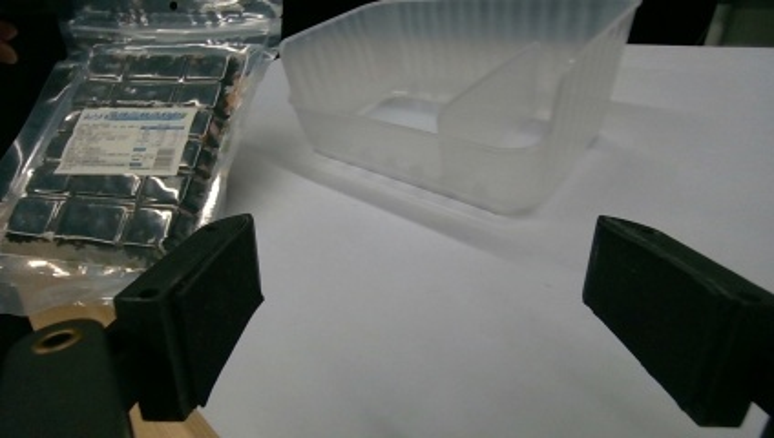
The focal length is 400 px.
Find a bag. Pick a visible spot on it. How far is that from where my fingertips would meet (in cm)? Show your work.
Where the fingertips would meet: pixel (417, 249), depth: about 11.2 cm
Bag: pixel (117, 156), depth: about 27.9 cm
Forward = object depth - fingertip depth = 27.9 - 11.2 = 16.7 cm
Right of the fingertips: about -19.9 cm
Down from the fingertips: about -5.4 cm
Straight-line distance = sqrt(forward^2 + right^2 + down^2) = sqrt(16.7^2 + (-19.9)^2 + (-5.4)^2) = 26.5 cm
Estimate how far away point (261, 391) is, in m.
0.184
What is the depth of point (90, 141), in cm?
28.4
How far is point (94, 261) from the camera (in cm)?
26.6
